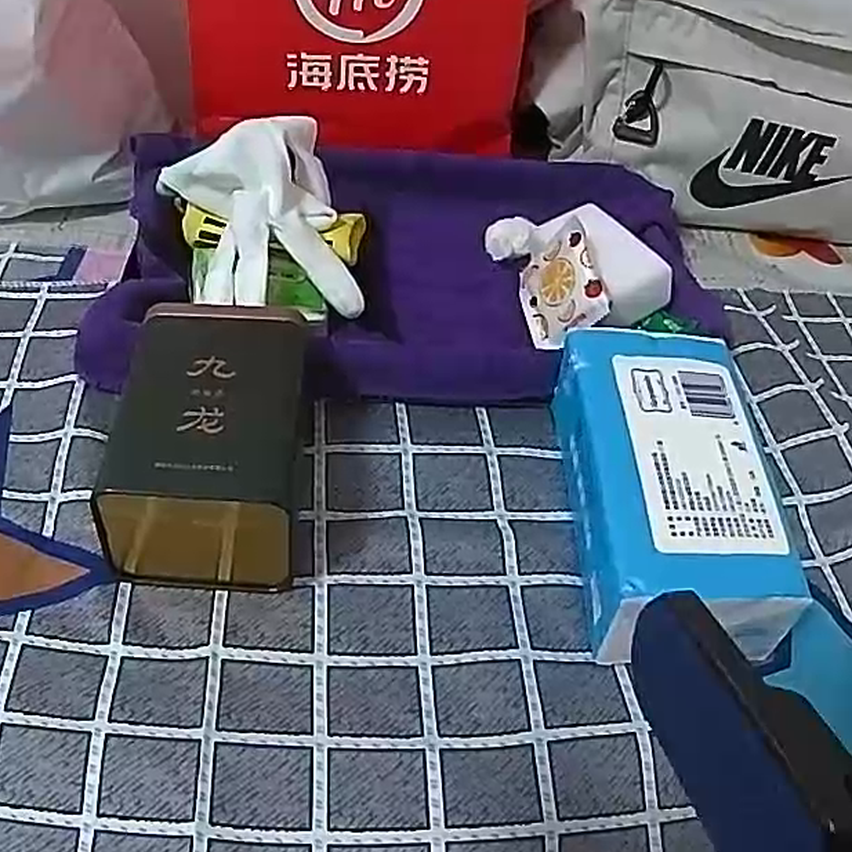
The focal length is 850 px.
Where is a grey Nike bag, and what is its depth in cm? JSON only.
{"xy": [738, 111], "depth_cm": 53.3}
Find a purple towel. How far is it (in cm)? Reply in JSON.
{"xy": [434, 290], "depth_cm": 51.4}
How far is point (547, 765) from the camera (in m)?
0.294
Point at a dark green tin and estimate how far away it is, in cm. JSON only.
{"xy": [202, 456], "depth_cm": 33.3}
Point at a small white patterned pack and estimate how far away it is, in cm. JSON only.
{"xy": [579, 269], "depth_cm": 46.0}
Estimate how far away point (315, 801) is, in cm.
28.5
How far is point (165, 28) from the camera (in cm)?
64.7
